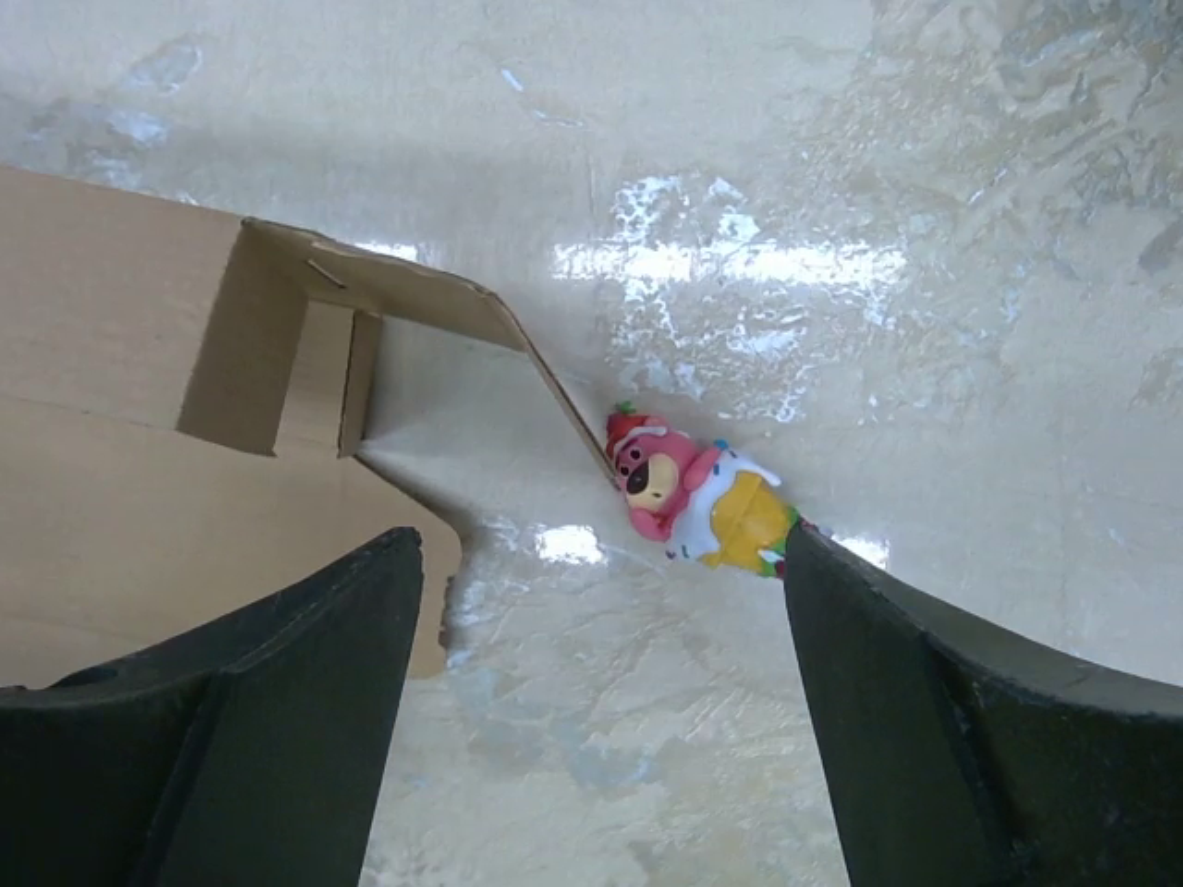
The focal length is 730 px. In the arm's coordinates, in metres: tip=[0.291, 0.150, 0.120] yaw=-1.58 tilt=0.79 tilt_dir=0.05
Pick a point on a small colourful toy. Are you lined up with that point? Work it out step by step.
Small colourful toy: at (705, 499)
Where the gripper would land, going straight down: (618, 485)
Offset right in the picture: about 0.027 m
Offset up in the picture: about -0.002 m
Picture right, in the arm's axes = (cos(yaw), sin(yaw)) = (cos(-1.58), sin(-1.58)) = (-0.009, -1.000)
Picture up, in the arm's axes = (-sin(yaw), cos(yaw)) = (1.000, -0.009)
Move = offset right * picture right + offset up * picture up = 0.027 * (-0.009, -1.000) + (-0.002) * (1.000, -0.009) = (-0.002, -0.027) m
Target = tip + move = (0.291, 0.150) + (-0.002, -0.027) = (0.289, 0.123) m
Distance to move = sqrt((-0.002)^2 + (-0.027)^2) = 0.027 m
Lined up (within 0.02 m)? 0.027 >= 0.02, so no
